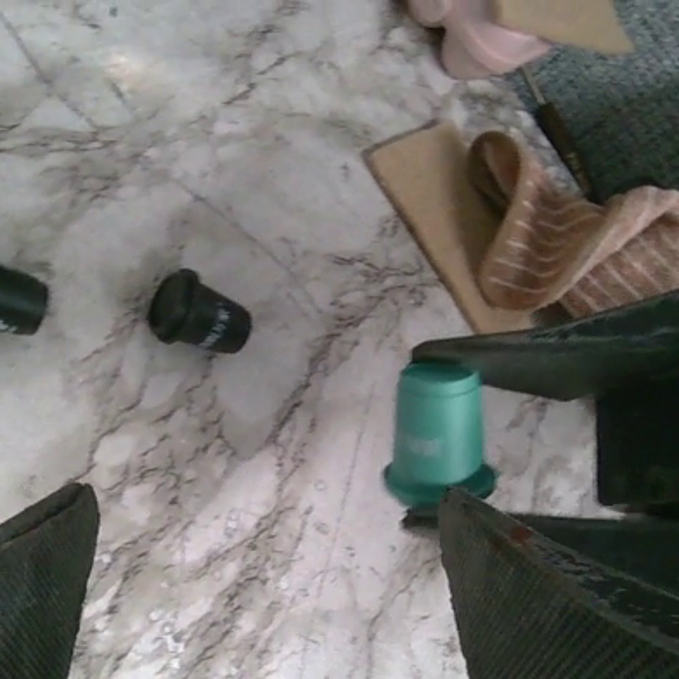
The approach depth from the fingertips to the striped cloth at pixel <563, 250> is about 29 cm.
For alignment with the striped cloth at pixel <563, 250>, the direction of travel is right.
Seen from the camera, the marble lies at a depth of 31 cm.
